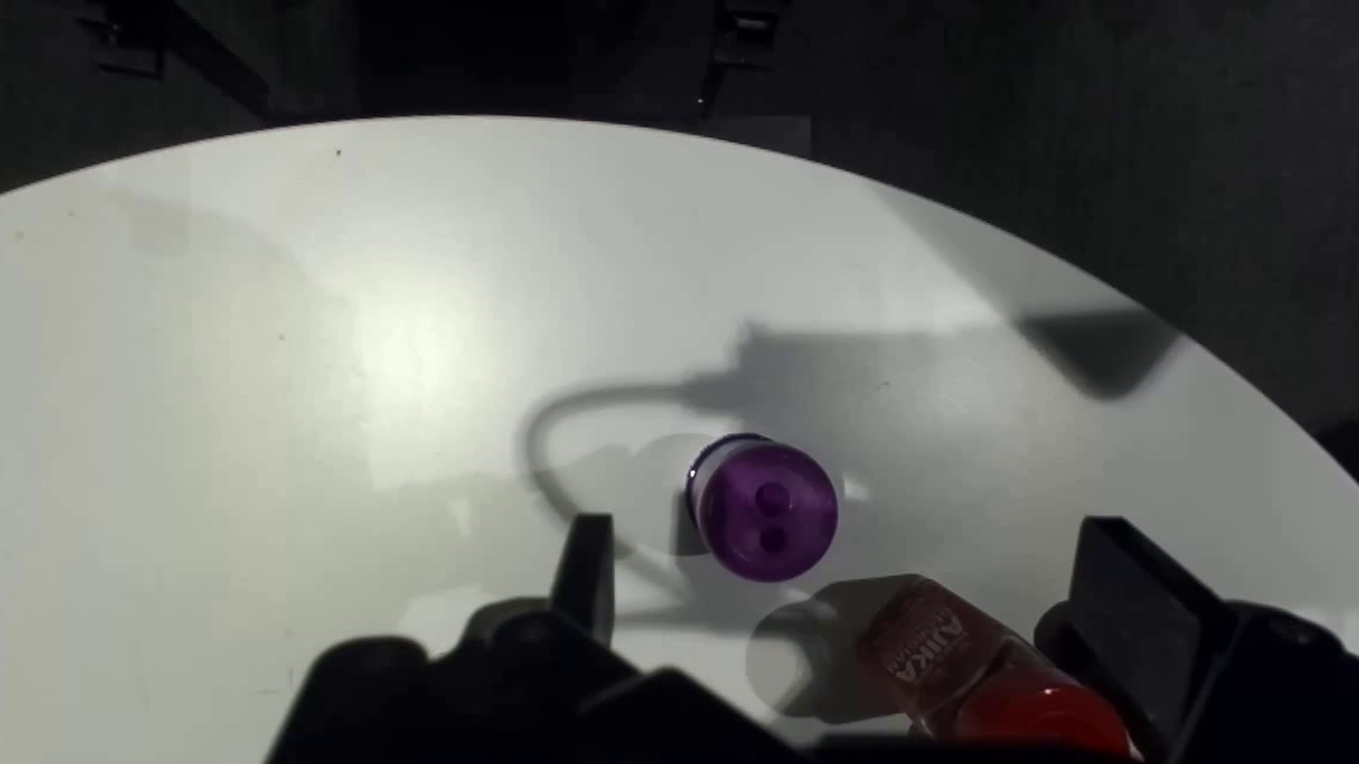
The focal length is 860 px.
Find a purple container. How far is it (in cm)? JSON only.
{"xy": [761, 497], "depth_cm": 27.0}
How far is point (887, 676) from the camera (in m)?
0.30
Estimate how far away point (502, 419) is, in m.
0.33
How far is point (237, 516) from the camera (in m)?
0.32
